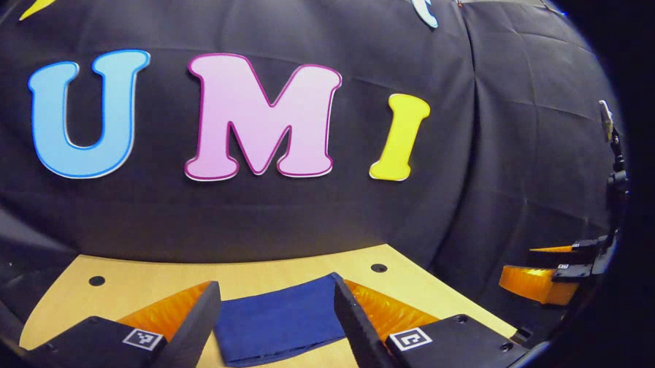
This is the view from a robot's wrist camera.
1. In this photo, does the spot at (280, 35) lie less than 70 centimetres from the point the shot was taken from? True or false?
True.
2. how far is the spot at (280, 35) from the spot at (146, 255) in real life
(in centimeters) Roughly is fine. Spell it out.
Seventy-three centimetres.
3. Okay, the spot at (121, 161) versus the spot at (381, 58): which one's closer to the camera?
The spot at (121, 161).
4. Estimate the distance from the camera to the spot at (204, 180). (in centimeters) Roughly is fine. Spell it out.
Forty-seven centimetres.
5. What is the distance between the camera and the spot at (211, 198) (centimeters)? Roughly is fine. Spell it out.
Fifty centimetres.
6. what is the distance from camera to the spot at (437, 77) minus the distance to the spot at (146, 255)
(in centimeters) Roughly is fine. Spell it out.
Twenty-two centimetres.
